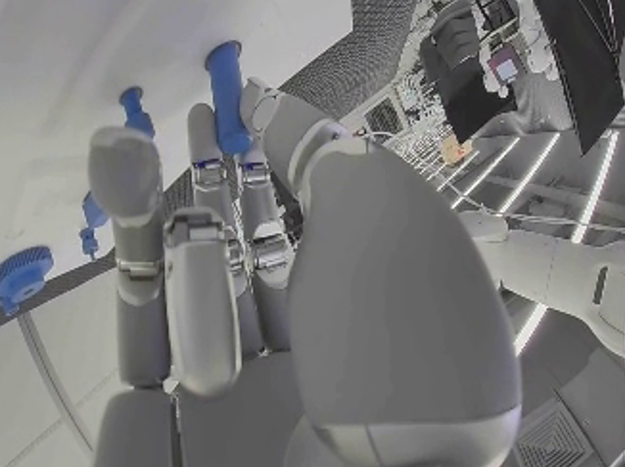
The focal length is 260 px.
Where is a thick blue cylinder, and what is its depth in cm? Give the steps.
Location: (223, 64)
Opposite edges: (221, 45), (234, 153)
Apparent size = √((234 − 221)² + (153 − 45)²) = 109 px
Actual size ≈ 4.7 cm
Distance = focal length × actual size ÷ apparent size = 260 × 4.7 ÷ 109 = 11.2 cm
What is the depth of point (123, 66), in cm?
8.5
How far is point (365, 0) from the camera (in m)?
0.185
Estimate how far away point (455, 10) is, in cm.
145.6
